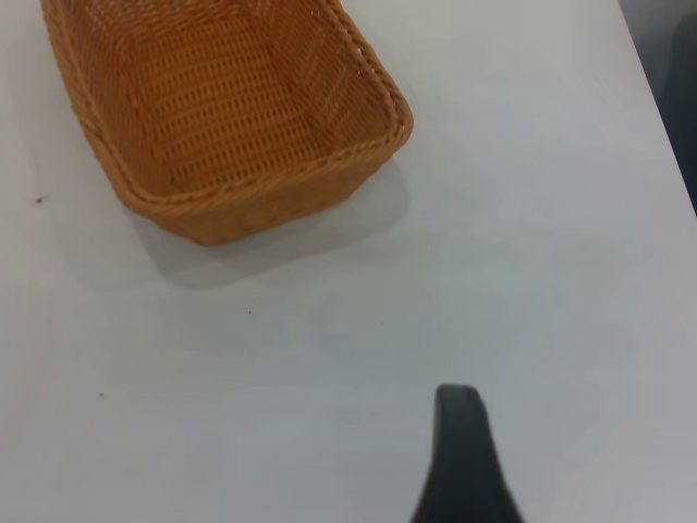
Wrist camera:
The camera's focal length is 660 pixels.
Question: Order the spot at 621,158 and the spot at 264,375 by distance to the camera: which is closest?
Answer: spot at 264,375

